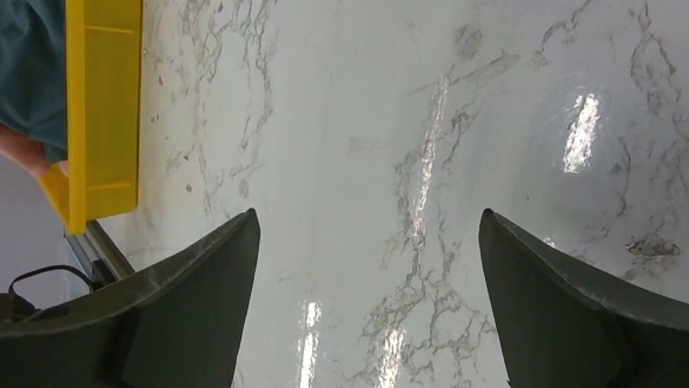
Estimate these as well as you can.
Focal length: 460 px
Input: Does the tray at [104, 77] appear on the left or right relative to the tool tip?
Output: left
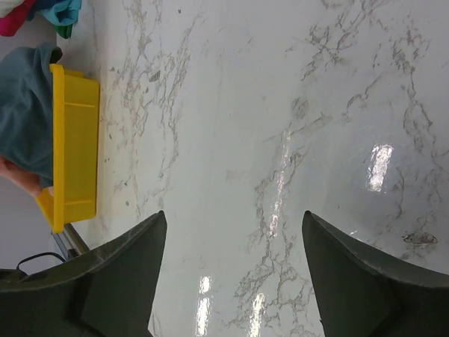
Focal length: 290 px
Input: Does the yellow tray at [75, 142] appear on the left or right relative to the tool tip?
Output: left
